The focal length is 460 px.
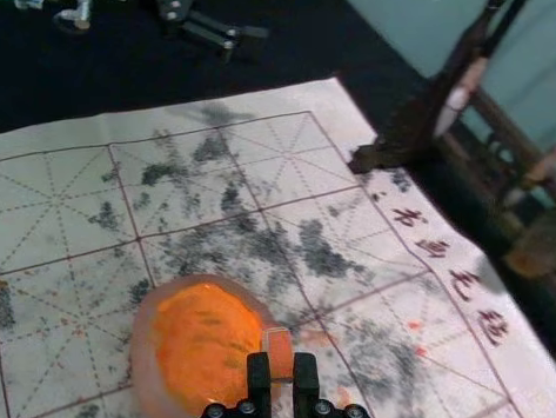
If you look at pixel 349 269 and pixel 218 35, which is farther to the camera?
pixel 349 269

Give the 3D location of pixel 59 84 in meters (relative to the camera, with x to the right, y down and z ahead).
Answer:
(-0.199, -0.114, 0.414)

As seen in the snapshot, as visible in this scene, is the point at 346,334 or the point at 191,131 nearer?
the point at 346,334

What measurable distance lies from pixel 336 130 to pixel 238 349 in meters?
0.246

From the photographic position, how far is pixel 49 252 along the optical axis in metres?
0.313

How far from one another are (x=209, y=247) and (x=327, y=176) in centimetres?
12.9

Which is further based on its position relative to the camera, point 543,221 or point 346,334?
point 346,334

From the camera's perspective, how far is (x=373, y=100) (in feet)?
1.599

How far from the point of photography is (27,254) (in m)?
0.309

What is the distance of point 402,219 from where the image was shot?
0.392 m

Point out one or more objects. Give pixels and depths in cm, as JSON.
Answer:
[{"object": "block", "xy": [279, 347], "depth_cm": 15.9}, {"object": "ink dish", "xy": [199, 347], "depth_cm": 27.9}]

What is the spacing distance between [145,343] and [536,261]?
24.6 centimetres

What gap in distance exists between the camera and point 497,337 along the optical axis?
1.091 ft

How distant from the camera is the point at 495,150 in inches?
13.27

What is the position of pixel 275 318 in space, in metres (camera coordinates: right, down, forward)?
(-0.002, 0.075, 0.316)

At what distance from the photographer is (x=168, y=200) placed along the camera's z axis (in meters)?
0.360

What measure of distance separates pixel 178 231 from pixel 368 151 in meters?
0.177

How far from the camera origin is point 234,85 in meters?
0.462
